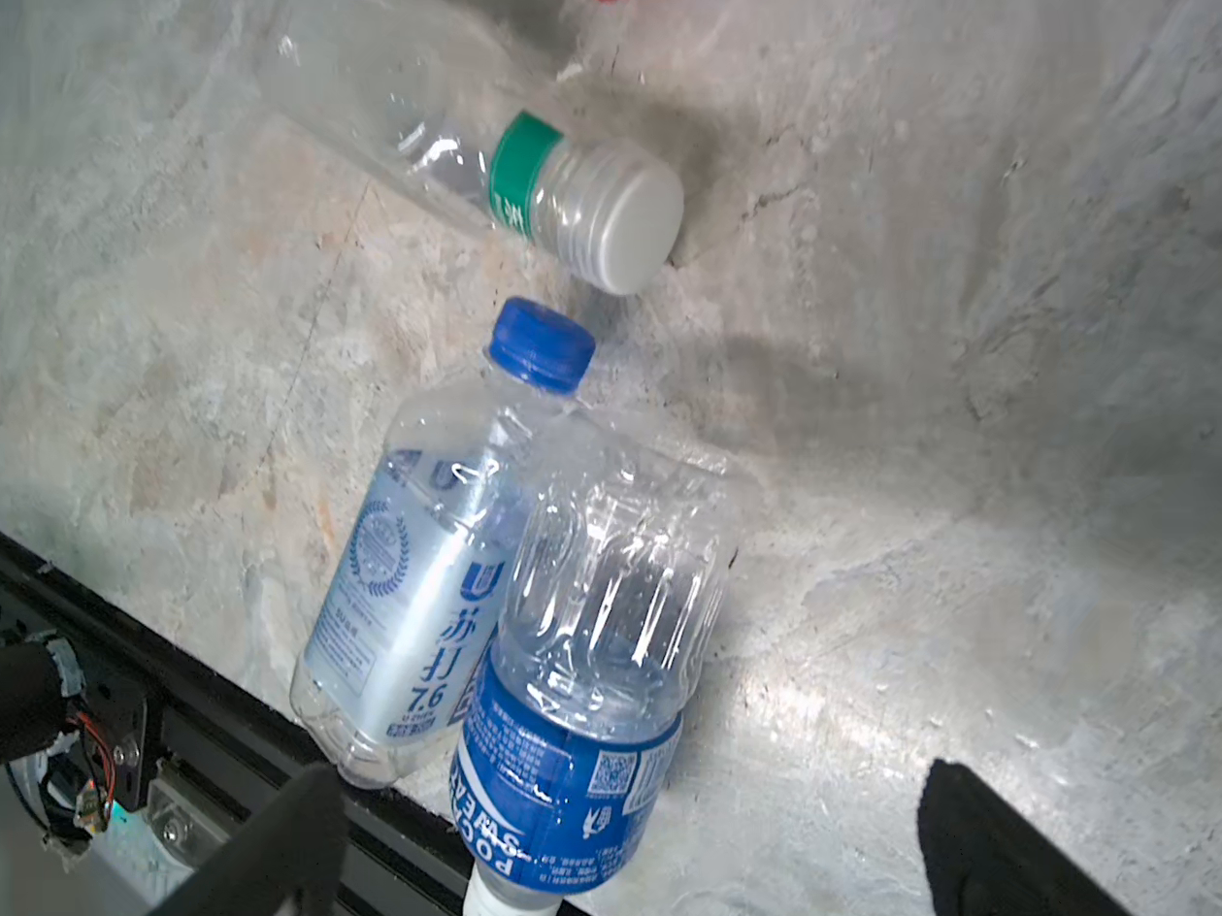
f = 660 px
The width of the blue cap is 1.2 inches.
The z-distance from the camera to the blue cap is 7.8 inches.
